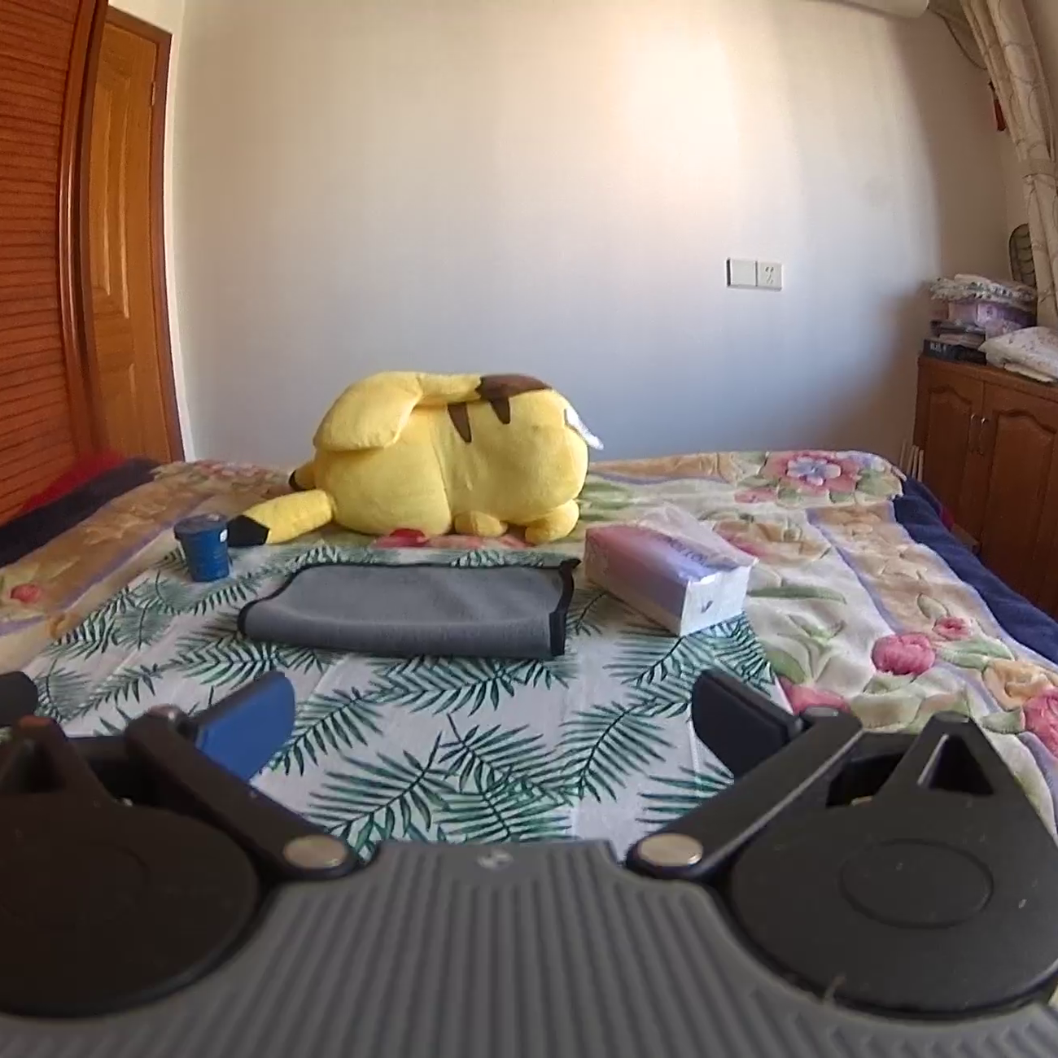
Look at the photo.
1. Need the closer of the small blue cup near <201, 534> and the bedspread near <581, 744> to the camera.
the bedspread
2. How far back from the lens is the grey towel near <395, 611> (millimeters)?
About 546 millimeters from the camera.
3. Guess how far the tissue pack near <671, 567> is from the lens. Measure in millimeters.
Somewhere near 509 millimeters.
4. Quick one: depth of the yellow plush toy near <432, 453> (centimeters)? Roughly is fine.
Around 79 centimeters.
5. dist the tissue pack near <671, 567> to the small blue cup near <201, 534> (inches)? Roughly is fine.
Just about 19 inches.
